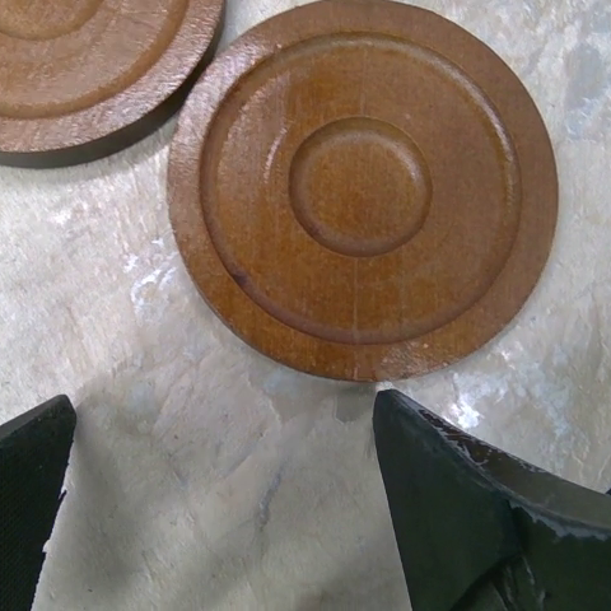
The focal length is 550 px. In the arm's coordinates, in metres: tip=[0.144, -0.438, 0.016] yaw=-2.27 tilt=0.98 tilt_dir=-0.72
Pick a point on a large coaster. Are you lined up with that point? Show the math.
Large coaster: at (362, 162)
Where the gripper would land if it went straight down: (228, 402)
Offset right in the picture ≈ 0.038 m
Offset up in the picture ≈ 0.068 m
Picture right, in the arm's axes = (cos(yaw), sin(yaw)) = (cos(-2.27), sin(-2.27)) = (-0.644, -0.765)
Picture up, in the arm's axes = (-sin(yaw), cos(yaw)) = (0.765, -0.644)
Move = offset right × picture right + offset up × picture up = 0.038 × (-0.644, -0.765) + 0.068 × (0.765, -0.644) = (0.028, -0.073) m
Goal = tip + move = (0.144, -0.438) + (0.028, -0.073) = (0.172, -0.511) m
Distance to move = √(0.028² + (-0.073)²) = 0.078 m
Lined up (within 0.02 m)? 0.078 ≥ 0.02, so no
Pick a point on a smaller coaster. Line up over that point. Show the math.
Smaller coaster: at (40, 82)
Where the gripper would land if it went straight down: (228, 402)
Offset right in the picture ≈ -0.053 m
Offset up in the picture ≈ 0.088 m
Picture right, in the arm's axes = (cos(yaw), sin(yaw)) = (cos(-2.27), sin(-2.27)) = (-0.644, -0.765)
Picture up, in the arm's axes = (-sin(yaw), cos(yaw)) = (0.765, -0.644)
Move = offset right × picture right + offset up × picture up = -0.053 × (-0.644, -0.765) + 0.088 × (0.765, -0.644) = (0.101, -0.016) m
Goal = tip + move = (0.144, -0.438) + (0.101, -0.016) = (0.245, -0.454) m
Distance to move = √(0.101² + (-0.016)²) = 0.102 m
Already lined up (within 0.02 m)? 0.102 ≥ 0.02, so no
